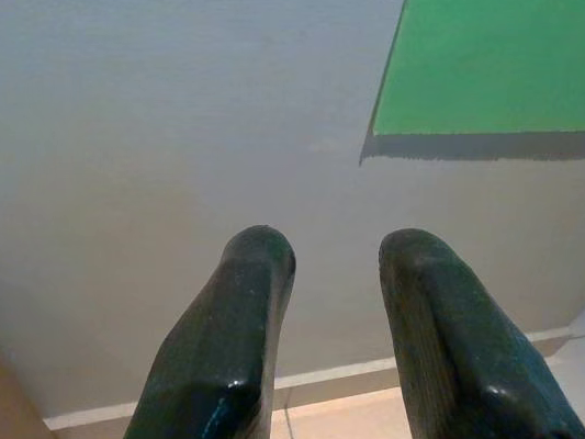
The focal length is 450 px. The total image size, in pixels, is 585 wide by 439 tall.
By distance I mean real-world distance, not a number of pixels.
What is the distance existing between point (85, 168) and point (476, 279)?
0.36m

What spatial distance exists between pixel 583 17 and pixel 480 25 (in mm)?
97

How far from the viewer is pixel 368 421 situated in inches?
32.82

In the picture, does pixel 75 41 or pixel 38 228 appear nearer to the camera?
pixel 75 41

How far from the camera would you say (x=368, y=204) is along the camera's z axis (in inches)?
18.86

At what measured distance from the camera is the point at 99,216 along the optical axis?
413mm

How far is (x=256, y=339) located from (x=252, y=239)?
30 mm

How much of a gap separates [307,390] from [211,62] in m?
0.64

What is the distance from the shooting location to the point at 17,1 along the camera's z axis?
0.897ft

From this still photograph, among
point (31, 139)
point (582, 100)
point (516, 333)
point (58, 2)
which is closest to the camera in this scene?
point (516, 333)

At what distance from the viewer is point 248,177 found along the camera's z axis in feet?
1.37

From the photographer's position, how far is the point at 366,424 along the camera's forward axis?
32.76 inches

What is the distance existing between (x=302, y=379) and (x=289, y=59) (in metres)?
0.60

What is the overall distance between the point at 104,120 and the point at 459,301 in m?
0.34

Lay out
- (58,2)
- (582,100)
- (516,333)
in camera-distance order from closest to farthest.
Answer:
(516,333)
(58,2)
(582,100)

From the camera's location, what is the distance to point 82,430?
0.72 meters

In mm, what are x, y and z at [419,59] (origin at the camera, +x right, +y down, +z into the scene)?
(105, -132, 361)

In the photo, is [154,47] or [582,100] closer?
[154,47]

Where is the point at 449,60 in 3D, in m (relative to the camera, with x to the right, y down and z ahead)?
(0.132, -0.133, 0.367)

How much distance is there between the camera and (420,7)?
329 mm

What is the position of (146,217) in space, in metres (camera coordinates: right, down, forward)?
(-0.140, -0.002, 0.426)

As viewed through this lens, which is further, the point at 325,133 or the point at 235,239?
the point at 325,133

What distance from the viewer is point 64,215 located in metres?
0.40
